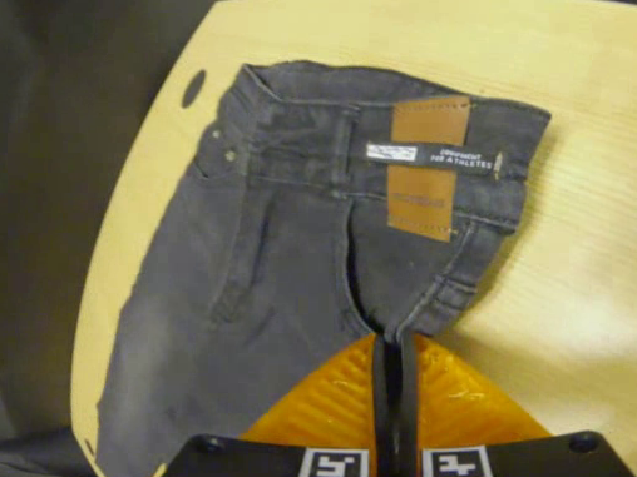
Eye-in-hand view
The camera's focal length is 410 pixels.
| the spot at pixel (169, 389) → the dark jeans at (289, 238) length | 215mm |
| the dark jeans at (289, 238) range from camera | 225mm |
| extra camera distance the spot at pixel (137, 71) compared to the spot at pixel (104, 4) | 102mm |
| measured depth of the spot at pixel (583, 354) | 116mm |
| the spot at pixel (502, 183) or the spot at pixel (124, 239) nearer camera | the spot at pixel (502, 183) |
